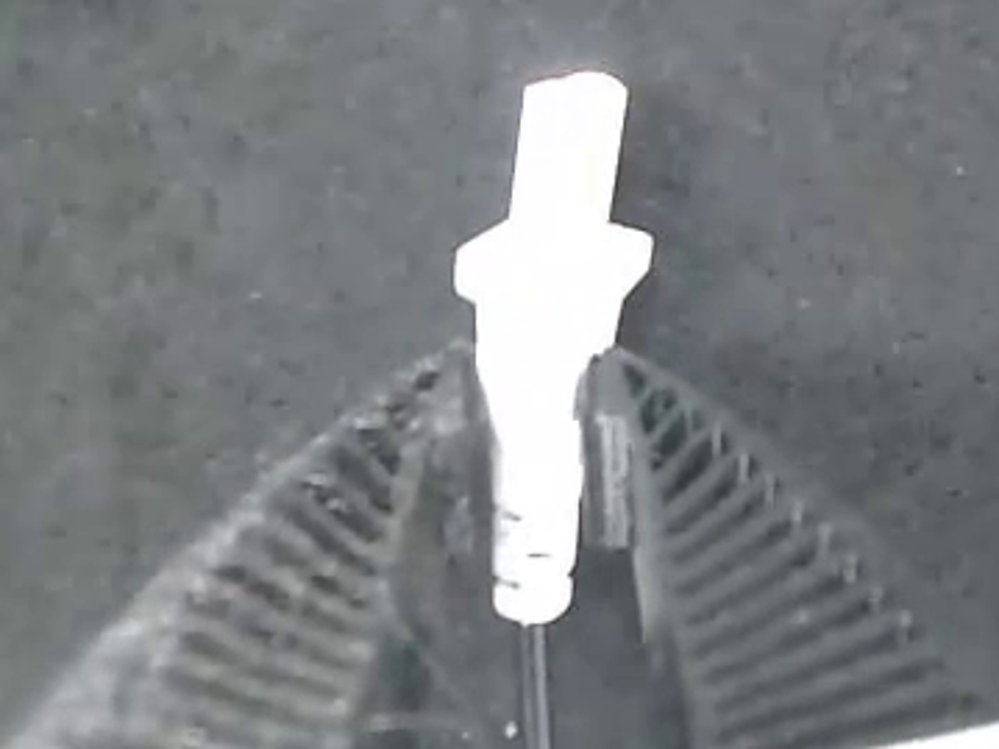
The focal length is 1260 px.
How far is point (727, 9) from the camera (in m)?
0.13
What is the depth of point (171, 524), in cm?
12.9
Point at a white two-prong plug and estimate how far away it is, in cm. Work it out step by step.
Location: (557, 229)
Endpoints: (495, 503), (597, 73)
Span in the image = sqrt((597 - 495)^2 + (503 - 73)^2) = 442 px
Real span: about 4.3 cm
Depth = focal length * real span / span in the image = 1260 * 4.3 / 442 = 12.3 cm
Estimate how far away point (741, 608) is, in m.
0.09
